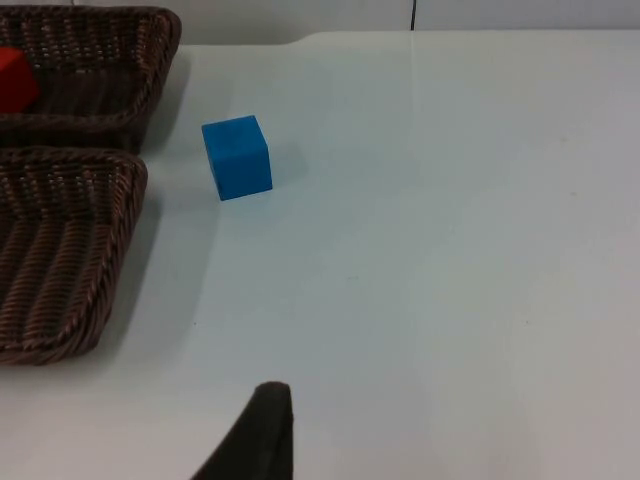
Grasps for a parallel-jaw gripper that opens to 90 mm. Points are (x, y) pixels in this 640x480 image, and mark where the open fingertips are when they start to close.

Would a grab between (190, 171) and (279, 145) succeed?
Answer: Yes

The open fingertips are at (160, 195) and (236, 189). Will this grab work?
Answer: No

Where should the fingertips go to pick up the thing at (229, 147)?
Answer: [[198, 172], [276, 155]]

